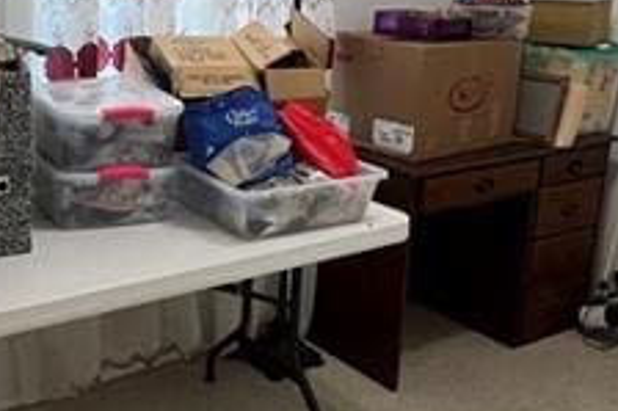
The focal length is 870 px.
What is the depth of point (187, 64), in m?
2.381
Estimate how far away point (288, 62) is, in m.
2.525
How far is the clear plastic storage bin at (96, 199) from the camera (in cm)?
217.8
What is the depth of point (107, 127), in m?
2.203
